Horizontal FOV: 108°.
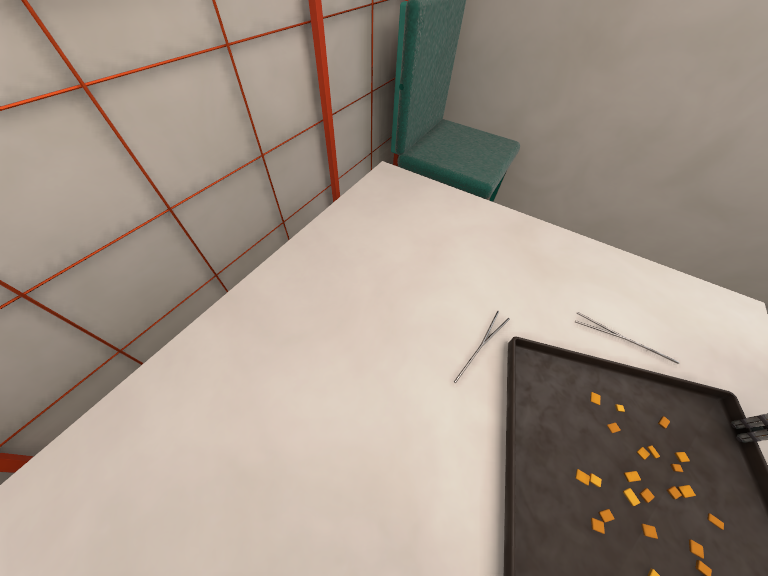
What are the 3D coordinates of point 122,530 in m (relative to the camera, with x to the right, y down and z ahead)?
(-0.437, 0.405, 0.471)

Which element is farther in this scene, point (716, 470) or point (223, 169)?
point (223, 169)

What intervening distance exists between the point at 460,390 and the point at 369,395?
0.668 feet

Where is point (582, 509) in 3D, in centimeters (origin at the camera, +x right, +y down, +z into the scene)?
(35.9, 40.0, 51.0)

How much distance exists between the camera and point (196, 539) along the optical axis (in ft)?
1.538

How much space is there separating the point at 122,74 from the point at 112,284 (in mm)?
532

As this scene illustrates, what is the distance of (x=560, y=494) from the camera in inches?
20.56

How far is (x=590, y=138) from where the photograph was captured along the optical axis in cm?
162.7

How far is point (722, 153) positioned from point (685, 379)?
4.904 ft

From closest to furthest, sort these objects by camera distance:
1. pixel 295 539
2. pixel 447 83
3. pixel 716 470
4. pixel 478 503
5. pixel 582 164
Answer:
1. pixel 295 539
2. pixel 478 503
3. pixel 716 470
4. pixel 447 83
5. pixel 582 164

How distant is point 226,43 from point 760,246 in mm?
2663

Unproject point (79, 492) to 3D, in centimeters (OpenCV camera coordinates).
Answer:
(-53.7, 36.1, 49.8)

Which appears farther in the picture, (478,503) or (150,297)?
(150,297)

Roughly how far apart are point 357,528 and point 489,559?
0.225 metres

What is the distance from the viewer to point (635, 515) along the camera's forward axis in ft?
1.668

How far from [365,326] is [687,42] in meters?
1.869

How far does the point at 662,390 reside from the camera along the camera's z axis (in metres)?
0.646

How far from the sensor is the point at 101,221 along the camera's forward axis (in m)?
0.717

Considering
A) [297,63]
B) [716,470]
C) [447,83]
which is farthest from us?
[447,83]

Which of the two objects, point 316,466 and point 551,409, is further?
point 551,409

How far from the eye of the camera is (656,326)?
75.4 cm

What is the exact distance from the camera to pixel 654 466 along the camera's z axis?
21.86 inches

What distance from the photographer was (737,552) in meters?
0.484
